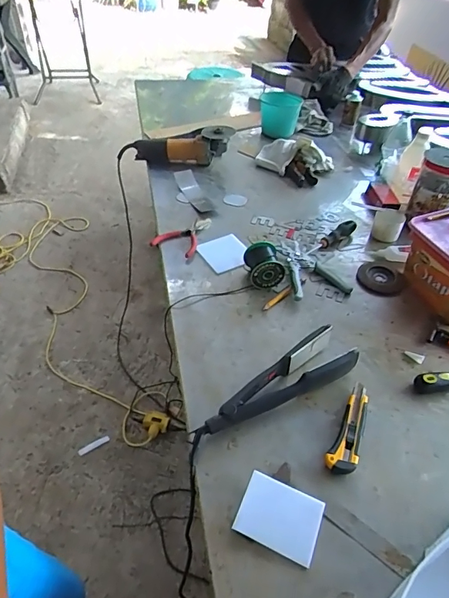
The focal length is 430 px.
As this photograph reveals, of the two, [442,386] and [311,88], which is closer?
[442,386]

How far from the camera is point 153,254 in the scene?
2061 millimetres

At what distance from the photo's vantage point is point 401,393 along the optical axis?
71.9 cm

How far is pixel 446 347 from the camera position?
0.794 m

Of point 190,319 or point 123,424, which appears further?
point 123,424

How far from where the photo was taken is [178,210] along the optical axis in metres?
1.093

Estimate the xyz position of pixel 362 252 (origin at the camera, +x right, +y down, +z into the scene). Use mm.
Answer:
(320, -107, 998)

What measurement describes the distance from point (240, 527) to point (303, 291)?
48.4 cm

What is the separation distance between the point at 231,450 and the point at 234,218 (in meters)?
0.631

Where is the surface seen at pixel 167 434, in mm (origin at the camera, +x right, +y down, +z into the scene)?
(-191, 457, 1456)

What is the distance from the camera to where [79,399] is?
1543 mm

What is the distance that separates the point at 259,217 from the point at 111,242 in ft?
4.189

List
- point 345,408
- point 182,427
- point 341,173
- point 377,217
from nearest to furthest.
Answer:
point 345,408 < point 377,217 < point 341,173 < point 182,427

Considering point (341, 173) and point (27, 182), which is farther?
point (27, 182)

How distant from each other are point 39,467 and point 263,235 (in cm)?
101.2

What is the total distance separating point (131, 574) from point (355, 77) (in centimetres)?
184.9

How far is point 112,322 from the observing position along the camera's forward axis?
1845 mm

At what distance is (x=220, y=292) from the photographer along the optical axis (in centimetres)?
87.3

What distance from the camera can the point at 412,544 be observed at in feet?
1.795

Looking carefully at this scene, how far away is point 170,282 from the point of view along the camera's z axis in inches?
35.31

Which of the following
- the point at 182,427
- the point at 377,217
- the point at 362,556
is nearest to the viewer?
the point at 362,556

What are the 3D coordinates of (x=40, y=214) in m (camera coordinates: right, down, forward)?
(-1.013, -0.465, 2.383)

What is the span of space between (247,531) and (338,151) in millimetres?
1343
